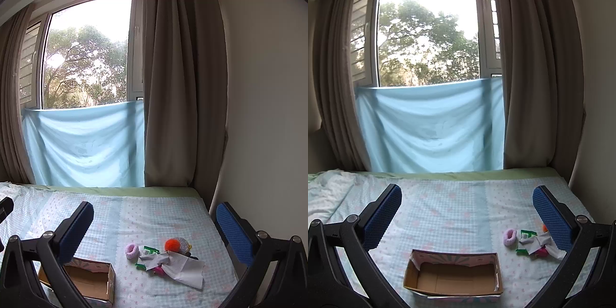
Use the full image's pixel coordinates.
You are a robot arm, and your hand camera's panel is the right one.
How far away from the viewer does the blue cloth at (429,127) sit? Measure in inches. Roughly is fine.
roughly 47 in
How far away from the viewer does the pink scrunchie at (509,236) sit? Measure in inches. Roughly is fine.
roughly 23 in
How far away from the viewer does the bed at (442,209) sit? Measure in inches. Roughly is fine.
roughly 32 in
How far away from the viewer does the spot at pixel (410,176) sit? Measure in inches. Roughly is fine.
roughly 43 in
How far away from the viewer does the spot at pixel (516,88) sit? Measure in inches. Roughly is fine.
roughly 33 in
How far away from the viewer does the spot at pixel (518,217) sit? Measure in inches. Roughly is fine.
roughly 28 in
